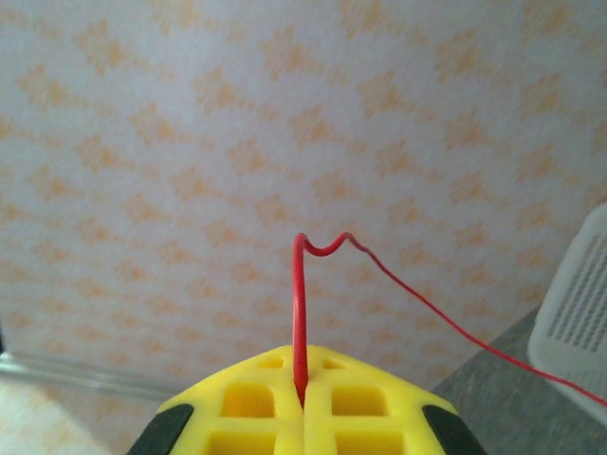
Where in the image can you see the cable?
(300, 304)

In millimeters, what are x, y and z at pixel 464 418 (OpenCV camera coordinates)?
(327, 405, 765)

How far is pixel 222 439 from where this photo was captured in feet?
0.20

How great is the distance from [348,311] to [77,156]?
0.51 metres

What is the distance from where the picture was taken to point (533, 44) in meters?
0.41

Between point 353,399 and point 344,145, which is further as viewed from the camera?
point 344,145

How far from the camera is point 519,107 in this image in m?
0.45

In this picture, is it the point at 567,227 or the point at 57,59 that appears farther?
the point at 567,227

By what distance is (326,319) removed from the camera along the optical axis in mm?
718

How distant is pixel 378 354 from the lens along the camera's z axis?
2.613 feet

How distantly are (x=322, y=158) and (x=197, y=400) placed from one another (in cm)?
45.0

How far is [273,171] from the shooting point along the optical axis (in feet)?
1.67

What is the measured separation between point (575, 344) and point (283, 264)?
1.498ft

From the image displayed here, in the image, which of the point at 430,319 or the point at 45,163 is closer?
the point at 45,163

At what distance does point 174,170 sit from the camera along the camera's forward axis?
506mm

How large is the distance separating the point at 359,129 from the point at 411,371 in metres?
0.61

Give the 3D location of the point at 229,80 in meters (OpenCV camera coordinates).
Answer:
(-0.090, -0.169, 0.431)

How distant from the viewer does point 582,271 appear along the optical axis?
547 millimetres
